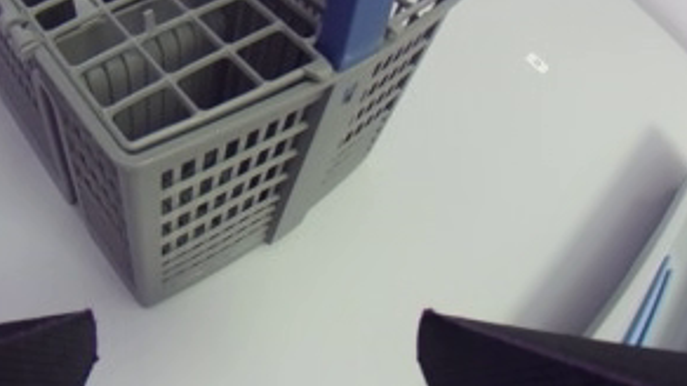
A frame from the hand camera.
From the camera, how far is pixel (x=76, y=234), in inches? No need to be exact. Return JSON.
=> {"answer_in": 9}
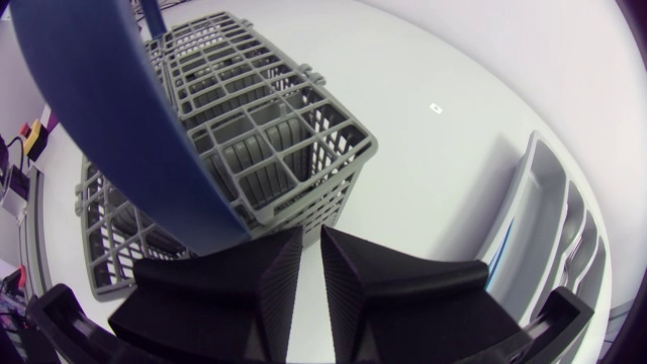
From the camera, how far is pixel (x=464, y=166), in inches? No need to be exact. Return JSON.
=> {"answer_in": 9}
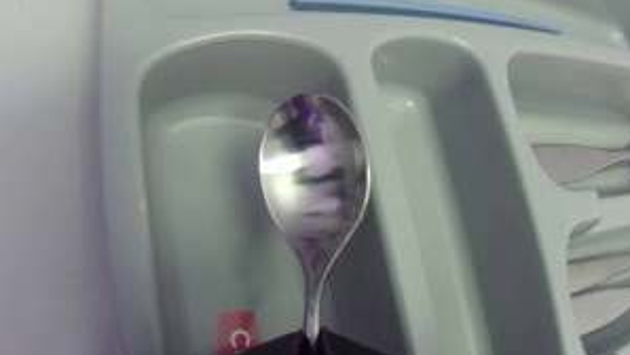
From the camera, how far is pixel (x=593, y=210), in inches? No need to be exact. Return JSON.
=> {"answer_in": 6}
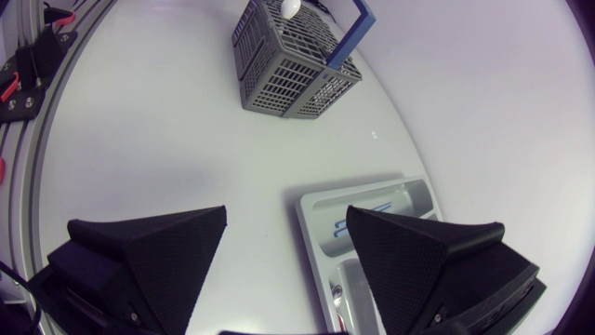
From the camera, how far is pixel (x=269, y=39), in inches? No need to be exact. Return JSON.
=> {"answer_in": 9}
